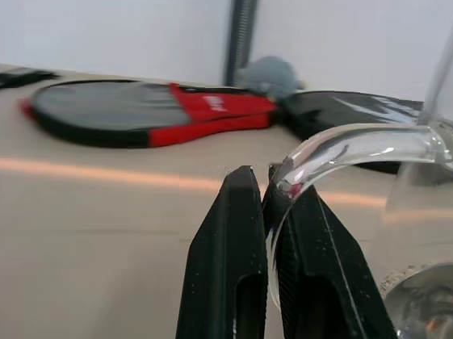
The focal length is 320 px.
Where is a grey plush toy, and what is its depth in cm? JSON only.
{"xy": [269, 76], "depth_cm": 42.6}
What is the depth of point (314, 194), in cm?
7.3
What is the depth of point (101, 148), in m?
0.274
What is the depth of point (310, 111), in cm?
36.8
